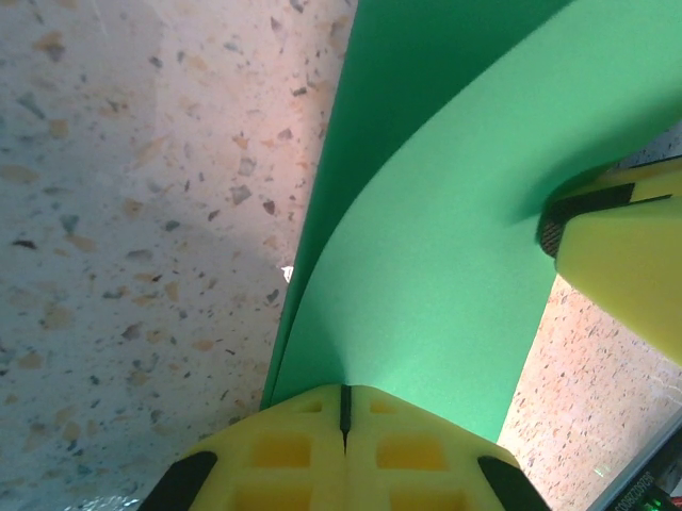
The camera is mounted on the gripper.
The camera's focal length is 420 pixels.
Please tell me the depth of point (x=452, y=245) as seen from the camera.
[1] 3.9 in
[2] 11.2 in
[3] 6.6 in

[1] 3.9 in

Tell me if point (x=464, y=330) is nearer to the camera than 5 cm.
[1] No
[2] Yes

[1] No

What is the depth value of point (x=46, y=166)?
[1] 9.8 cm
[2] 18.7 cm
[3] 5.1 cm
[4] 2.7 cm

[3] 5.1 cm

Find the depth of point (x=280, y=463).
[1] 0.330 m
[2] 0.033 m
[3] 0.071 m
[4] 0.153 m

[3] 0.071 m

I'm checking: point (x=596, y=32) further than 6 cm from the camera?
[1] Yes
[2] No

[1] Yes

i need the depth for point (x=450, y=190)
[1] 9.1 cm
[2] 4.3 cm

[1] 9.1 cm

